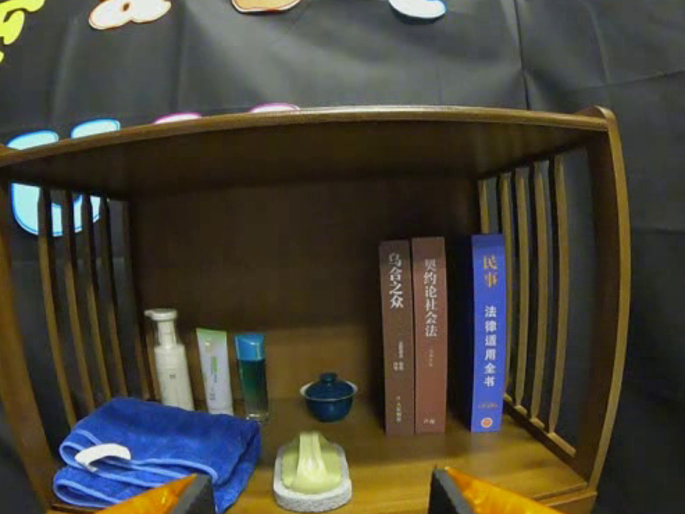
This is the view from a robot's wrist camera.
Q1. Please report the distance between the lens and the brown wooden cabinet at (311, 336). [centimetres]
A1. Approx. 66.9 centimetres.

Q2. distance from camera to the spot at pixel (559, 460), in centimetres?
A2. Approx. 40.1 centimetres.

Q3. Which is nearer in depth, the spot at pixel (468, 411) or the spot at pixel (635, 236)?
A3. The spot at pixel (468, 411).

